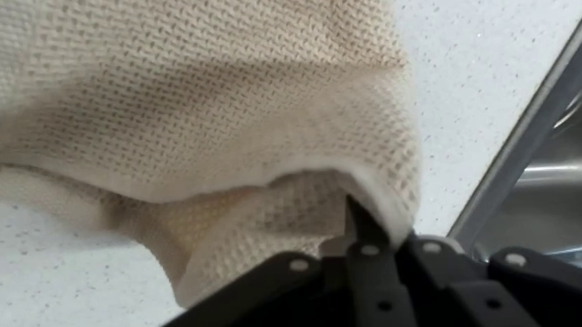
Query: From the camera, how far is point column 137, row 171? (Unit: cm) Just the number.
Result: 22.3
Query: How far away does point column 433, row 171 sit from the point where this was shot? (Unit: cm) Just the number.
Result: 37.4
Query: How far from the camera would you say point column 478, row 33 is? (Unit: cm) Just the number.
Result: 30.6
